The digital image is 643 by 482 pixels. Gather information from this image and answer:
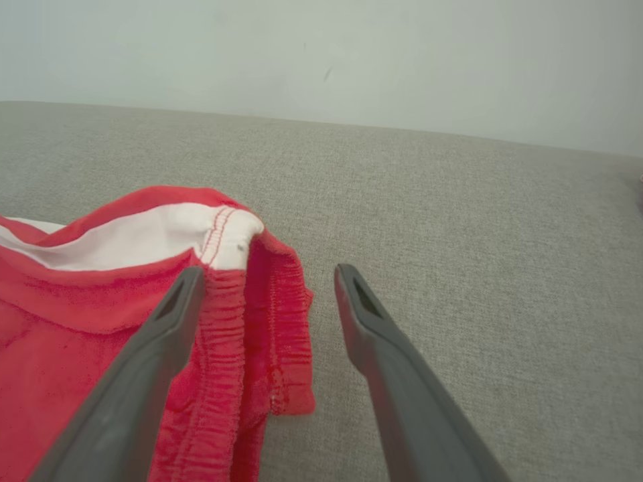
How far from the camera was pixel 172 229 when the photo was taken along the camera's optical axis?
14.4 centimetres

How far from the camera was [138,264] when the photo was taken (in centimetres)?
15.0

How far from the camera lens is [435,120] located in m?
0.494

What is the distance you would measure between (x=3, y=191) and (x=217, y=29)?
353 mm

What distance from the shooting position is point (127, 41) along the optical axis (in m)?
0.477

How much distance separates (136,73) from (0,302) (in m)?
0.482

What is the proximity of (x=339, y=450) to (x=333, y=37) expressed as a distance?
47.0 cm

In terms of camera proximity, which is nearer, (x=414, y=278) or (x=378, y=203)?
(x=414, y=278)

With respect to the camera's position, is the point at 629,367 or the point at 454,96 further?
the point at 454,96

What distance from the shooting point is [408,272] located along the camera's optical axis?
0.197 meters

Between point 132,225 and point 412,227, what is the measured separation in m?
0.171

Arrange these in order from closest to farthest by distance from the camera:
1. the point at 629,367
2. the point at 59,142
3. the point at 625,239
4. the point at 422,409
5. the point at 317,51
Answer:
the point at 422,409
the point at 629,367
the point at 625,239
the point at 59,142
the point at 317,51

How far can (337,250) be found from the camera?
206mm

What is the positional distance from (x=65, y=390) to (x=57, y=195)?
0.173 metres

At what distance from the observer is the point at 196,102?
52.6 centimetres

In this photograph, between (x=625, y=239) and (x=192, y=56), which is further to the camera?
(x=192, y=56)

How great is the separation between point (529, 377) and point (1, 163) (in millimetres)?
434

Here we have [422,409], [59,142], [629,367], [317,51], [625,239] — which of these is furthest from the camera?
[317,51]

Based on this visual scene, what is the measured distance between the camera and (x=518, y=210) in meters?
0.248

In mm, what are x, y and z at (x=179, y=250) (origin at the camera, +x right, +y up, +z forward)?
(-63, -4, 140)

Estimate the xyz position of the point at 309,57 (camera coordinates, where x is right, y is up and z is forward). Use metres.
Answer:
(-0.017, 0.250, 0.464)

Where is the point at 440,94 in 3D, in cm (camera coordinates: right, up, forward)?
(15.7, 19.5, 47.1)

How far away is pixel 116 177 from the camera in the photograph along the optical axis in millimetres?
253
